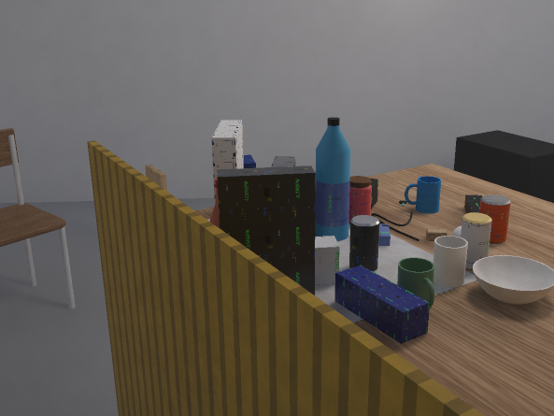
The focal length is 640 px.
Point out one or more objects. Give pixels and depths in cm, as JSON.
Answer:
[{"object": "mug", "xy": [426, 194], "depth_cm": 181.8}, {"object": "can", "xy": [498, 216], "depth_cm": 159.2}, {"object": "bottle", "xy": [333, 183], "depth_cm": 159.5}]

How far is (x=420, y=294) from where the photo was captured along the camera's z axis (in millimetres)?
1278

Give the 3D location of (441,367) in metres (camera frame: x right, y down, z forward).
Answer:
(0.286, 0.278, 1.108)

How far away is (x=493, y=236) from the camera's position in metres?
1.611

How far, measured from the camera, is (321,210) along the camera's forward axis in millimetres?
1631

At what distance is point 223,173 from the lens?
50.17 inches

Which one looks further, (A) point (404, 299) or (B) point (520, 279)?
(B) point (520, 279)

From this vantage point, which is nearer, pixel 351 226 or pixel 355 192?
pixel 351 226

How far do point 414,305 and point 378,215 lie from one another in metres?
0.649

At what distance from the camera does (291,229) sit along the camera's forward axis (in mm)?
1306

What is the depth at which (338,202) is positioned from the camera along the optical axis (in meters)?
1.613

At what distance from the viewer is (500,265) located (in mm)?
1413

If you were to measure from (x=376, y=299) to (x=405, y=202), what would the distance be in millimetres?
753

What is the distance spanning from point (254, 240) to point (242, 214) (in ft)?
0.203

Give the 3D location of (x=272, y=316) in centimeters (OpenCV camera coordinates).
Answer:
(-0.7, 15.7, 93.3)

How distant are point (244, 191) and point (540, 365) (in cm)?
63.0

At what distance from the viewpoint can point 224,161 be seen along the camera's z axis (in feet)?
4.943

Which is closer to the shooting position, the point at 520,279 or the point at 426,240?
the point at 520,279
